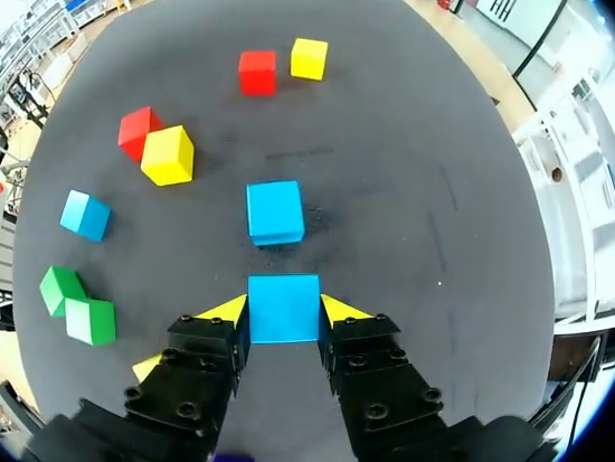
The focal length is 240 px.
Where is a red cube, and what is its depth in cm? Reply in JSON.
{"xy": [256, 68], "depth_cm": 16.8}
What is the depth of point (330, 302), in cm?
9.3
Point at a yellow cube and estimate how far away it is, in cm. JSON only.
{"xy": [167, 161], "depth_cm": 13.8}
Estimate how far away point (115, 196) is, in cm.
15.9
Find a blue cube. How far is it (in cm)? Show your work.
Position in the image: (274, 204)
Edges: (248, 216), (301, 210)
Apparent span = sqrt((301 - 248)^2 + (216 - 210)^2) = 53 px
True span ≈ 2.9 cm
Depth = focal length * true span / apparent span = 240 * 2.9 / 53 = 13.1 cm
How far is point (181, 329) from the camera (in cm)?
6.5
